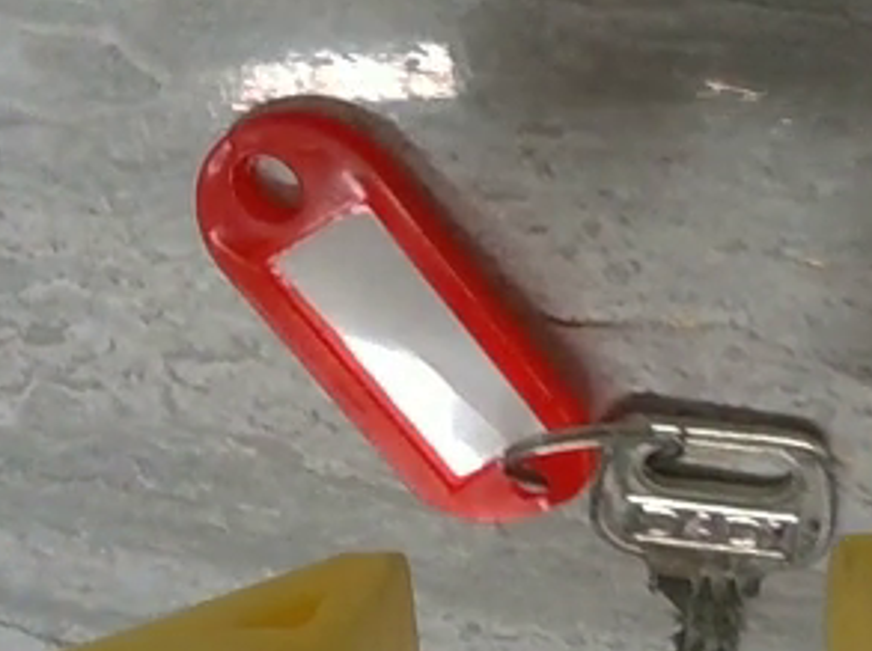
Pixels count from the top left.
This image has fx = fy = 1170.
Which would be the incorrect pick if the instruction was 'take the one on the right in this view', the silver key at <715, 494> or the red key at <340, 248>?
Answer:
the red key
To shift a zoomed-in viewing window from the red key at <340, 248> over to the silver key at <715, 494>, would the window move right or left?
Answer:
right
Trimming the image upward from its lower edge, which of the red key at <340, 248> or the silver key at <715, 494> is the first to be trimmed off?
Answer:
the silver key
